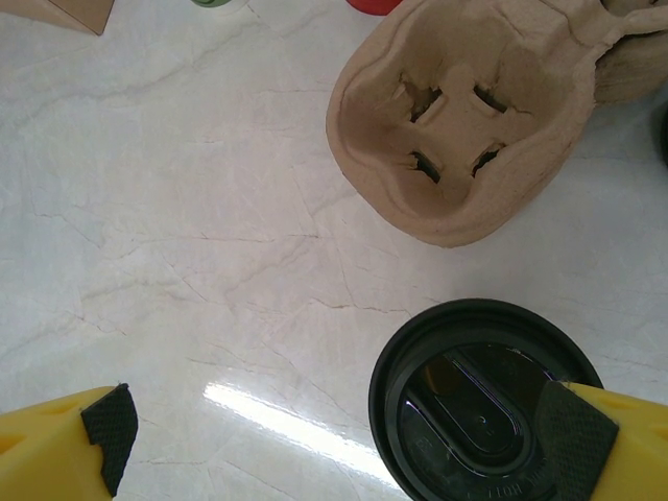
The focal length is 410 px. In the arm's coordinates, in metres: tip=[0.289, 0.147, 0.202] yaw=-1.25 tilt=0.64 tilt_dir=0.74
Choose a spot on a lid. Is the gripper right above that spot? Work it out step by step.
Lid: pixel (462, 373)
Going straight down, the gripper lands at: (390, 358)
Error right in the image ≈ 0.028 m
Error up in the image ≈ -0.003 m
Image right, in the arm's axes = (cos(yaw), sin(yaw)) = (cos(-1.25), sin(-1.25)) = (0.315, -0.949)
Image up, in the arm's axes = (-sin(yaw), cos(yaw)) = (0.949, 0.315)
Move = error right * image right + error up * image up = 0.028 * (0.315, -0.949) + (-0.003) * (0.949, 0.315) = (0.006, -0.028) m
Goal = tip + move = (0.289, 0.147) + (0.006, -0.028) = (0.295, 0.119) m
Length of the move = sqrt(0.006^2 + (-0.028)^2) = 0.029 m
Lined up (within 0.02 m)? 0.029 >= 0.02, so no
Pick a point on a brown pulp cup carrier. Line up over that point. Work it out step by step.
Brown pulp cup carrier: pixel (462, 104)
Going straight down, the gripper lands at: (390, 358)
Error right in the image ≈ 0.035 m
Error up in the image ≈ 0.127 m
Image right, in the arm's axes = (cos(yaw), sin(yaw)) = (cos(-1.25), sin(-1.25)) = (0.315, -0.949)
Image up, in the arm's axes = (-sin(yaw), cos(yaw)) = (0.949, 0.315)
Move = error right * image right + error up * image up = 0.035 * (0.315, -0.949) + 0.127 * (0.949, 0.315) = (0.132, 0.007) m
Goal = tip + move = (0.289, 0.147) + (0.132, 0.007) = (0.421, 0.154) m
Length of the move = sqrt(0.132^2 + 0.007^2) = 0.132 m
Lined up to begin with (within 0.02 m)? 0.132 >= 0.02, so no
